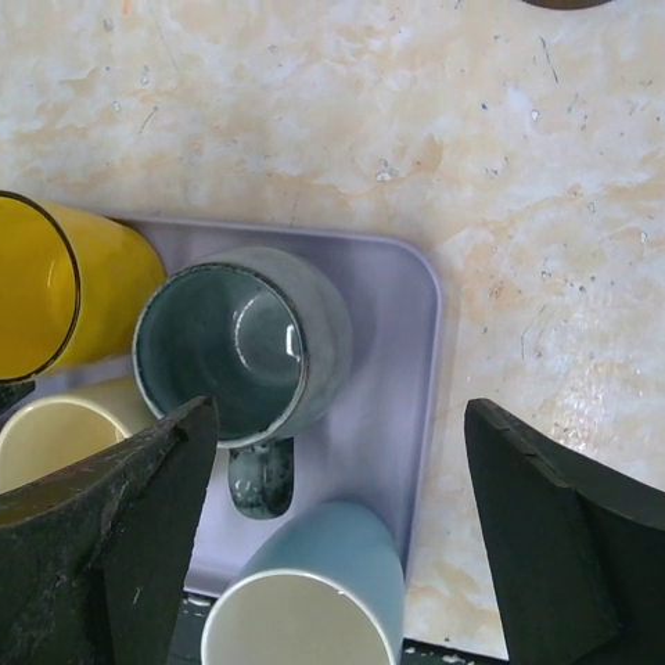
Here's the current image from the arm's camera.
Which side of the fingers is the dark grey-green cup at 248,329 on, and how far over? 5.6 centimeters left.
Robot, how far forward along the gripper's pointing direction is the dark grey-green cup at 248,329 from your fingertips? Close to 12.2 centimeters.
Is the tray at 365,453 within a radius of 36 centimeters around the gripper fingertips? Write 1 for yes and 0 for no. 1
